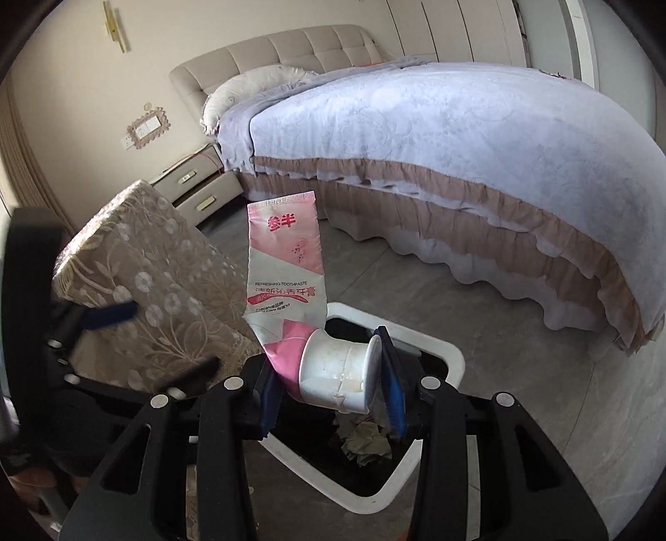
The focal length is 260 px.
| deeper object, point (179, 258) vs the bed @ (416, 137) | The bed @ (416, 137). |
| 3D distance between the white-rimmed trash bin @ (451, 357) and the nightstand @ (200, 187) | 56.7 inches. |
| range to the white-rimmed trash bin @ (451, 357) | 9.7 inches. |
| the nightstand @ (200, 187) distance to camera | 48.8 inches. |
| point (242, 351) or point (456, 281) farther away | Point (456, 281). |
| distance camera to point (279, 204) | 6.4 inches. |
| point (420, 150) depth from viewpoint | 17.6 inches. |
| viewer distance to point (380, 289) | 28.2 inches. |
